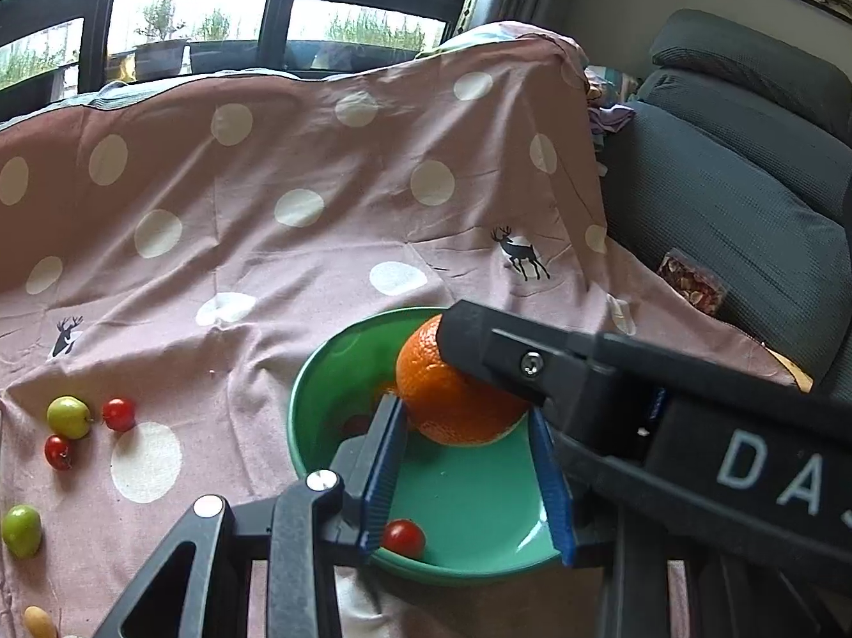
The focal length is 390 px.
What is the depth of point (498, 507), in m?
0.252
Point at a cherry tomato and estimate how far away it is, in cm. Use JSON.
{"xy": [402, 538], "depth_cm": 20.0}
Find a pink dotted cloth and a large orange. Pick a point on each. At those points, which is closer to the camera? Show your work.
Pink dotted cloth: pixel (248, 249), depth ≈ 40.8 cm
Large orange: pixel (452, 402), depth ≈ 10.6 cm
Depths: 10.6 < 40.8
Closer to the camera: large orange
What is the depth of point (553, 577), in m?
0.214
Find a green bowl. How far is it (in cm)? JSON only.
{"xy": [305, 396], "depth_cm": 21.9}
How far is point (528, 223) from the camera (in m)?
0.585
